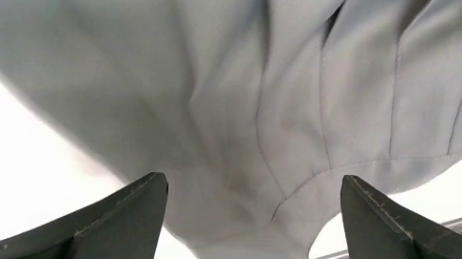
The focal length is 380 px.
The gripper's remaining advance to be level with the clothing at x=301, y=51 is 3.9 inches.
I need to move sideways to line up with the clothing at x=301, y=51, and the move is 1.0 inches to the right.
